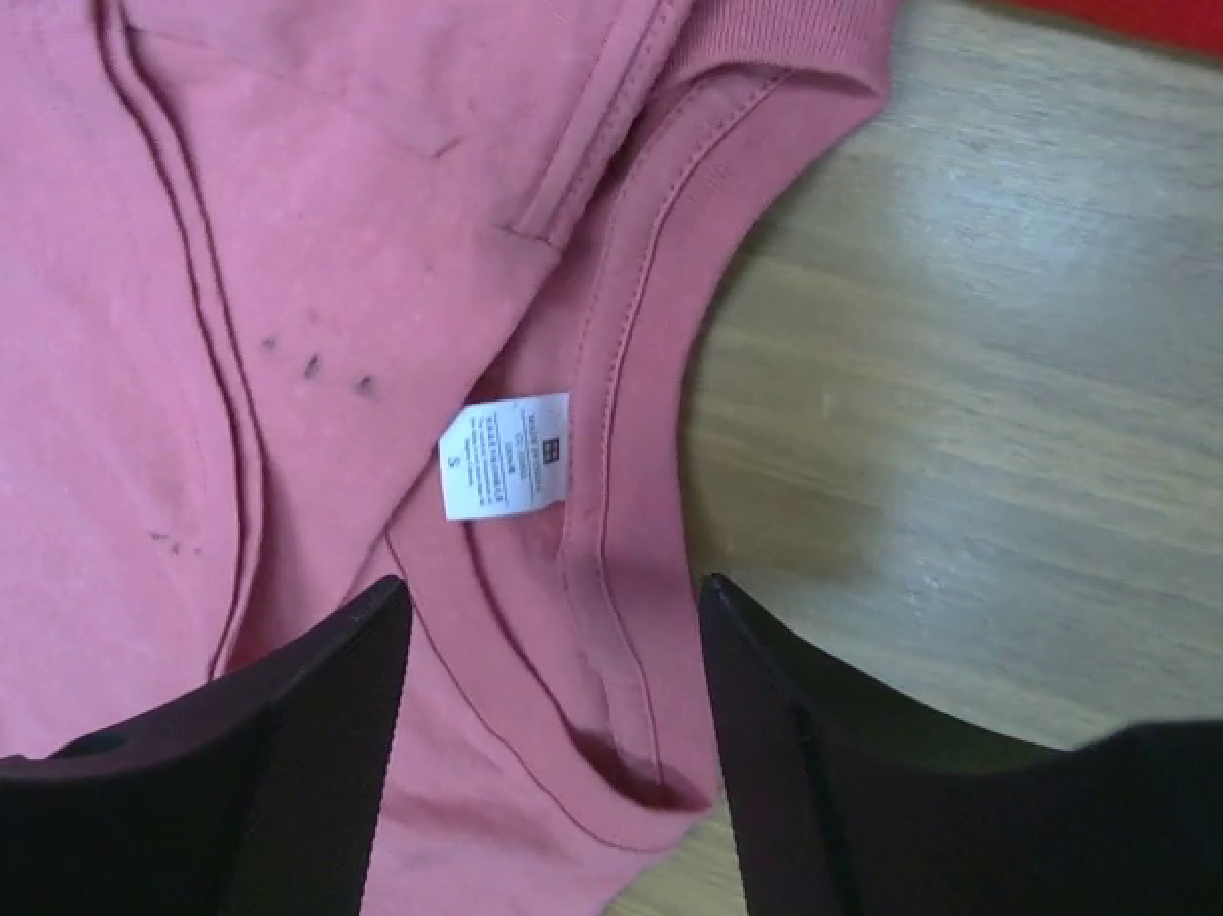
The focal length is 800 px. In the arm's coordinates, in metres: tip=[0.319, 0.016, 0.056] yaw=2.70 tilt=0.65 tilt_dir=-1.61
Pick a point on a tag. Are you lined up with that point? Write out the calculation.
Tag: at (503, 452)
Where the gripper would land if lowered straight down: (597, 535)
Gap right in the picture ≈ -0.020 m
Gap up in the picture ≈ 0.019 m
Picture right, in the arm's axes = (cos(yaw), sin(yaw)) = (cos(2.70), sin(2.70)) = (-0.904, 0.427)
Picture up, in the arm's axes = (-sin(yaw), cos(yaw)) = (-0.427, -0.904)
Move = gap right × picture right + gap up × picture up = -0.020 × (-0.904, 0.427) + 0.019 × (-0.427, -0.904) = (0.010, -0.026) m
New position = tip + move = (0.319, 0.016) + (0.010, -0.026) = (0.329, -0.010) m
Distance to move = √(0.010² + (-0.026)²) = 0.028 m
Lined up (within 0.02 m)? 0.028 ≥ 0.02, so no
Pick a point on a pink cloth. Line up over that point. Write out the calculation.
Pink cloth: at (247, 237)
Where the gripper would land if lowered straight down: (597, 535)
Gap right in the picture ≈ -0.085 m
Gap up in the picture ≈ 0.067 m
Picture right, in the arm's axes = (cos(yaw), sin(yaw)) = (cos(2.70), sin(2.70)) = (-0.904, 0.427)
Picture up, in the arm's axes = (-sin(yaw), cos(yaw)) = (-0.427, -0.904)
Move = gap right × picture right + gap up × picture up = -0.085 × (-0.904, 0.427) + 0.067 × (-0.427, -0.904) = (0.048, -0.097) m
New position = tip + move = (0.319, 0.016) + (0.048, -0.097) = (0.367, -0.081) m
Distance to move = √(0.048² + (-0.097)²) = 0.108 m
Already lined up (within 0.02 m)? 0.108 ≥ 0.02, so no
